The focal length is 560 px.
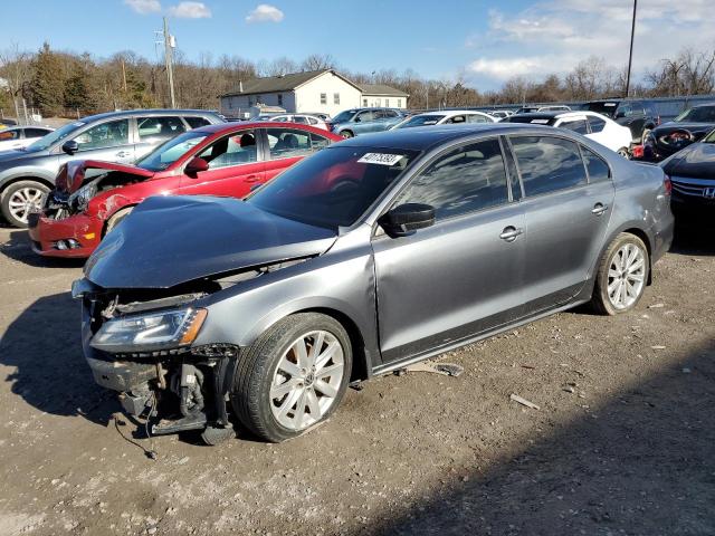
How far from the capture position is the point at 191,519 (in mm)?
2590

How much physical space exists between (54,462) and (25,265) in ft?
16.0

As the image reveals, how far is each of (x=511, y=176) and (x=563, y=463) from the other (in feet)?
6.51

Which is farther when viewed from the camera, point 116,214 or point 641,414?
point 116,214

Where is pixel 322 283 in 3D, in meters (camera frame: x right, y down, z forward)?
(-0.19, 0.08, 3.05)

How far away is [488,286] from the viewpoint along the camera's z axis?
12.3 ft

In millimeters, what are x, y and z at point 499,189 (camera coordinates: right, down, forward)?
(995, -550, 3912)

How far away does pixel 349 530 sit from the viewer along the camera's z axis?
2.49m

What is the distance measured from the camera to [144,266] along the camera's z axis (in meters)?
3.05

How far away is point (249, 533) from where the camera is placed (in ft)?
8.20

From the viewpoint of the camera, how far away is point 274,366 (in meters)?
2.92

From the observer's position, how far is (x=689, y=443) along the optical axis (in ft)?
10.0

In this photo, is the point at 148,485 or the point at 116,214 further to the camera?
the point at 116,214

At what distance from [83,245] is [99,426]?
3570 millimetres

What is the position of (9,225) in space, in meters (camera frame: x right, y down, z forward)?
(-5.99, -0.74, 9.63)

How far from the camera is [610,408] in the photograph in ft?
11.4

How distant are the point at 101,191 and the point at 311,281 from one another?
453cm

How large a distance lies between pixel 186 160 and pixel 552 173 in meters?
4.35

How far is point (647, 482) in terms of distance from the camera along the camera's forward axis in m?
2.74

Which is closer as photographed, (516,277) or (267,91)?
(516,277)

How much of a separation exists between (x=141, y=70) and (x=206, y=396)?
75.2 metres

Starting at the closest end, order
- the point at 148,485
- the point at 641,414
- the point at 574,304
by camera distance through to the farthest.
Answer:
the point at 148,485, the point at 641,414, the point at 574,304

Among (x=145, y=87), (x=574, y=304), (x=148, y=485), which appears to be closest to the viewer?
(x=148, y=485)
